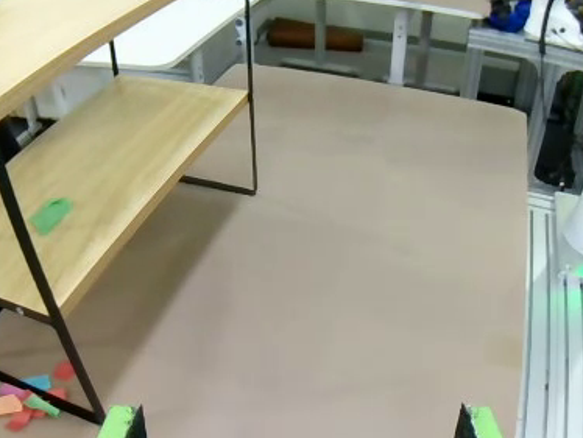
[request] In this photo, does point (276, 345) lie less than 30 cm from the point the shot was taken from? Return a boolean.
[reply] false
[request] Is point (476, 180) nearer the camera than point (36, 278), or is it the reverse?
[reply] Between point (476, 180) and point (36, 278), the one that comes first in depth is point (36, 278).
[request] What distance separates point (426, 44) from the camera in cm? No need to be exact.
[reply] Relative to the camera, point (426, 44) sits at a depth of 278 cm.
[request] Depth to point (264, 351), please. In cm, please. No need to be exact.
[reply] Point (264, 351) has a depth from the camera of 59 cm.
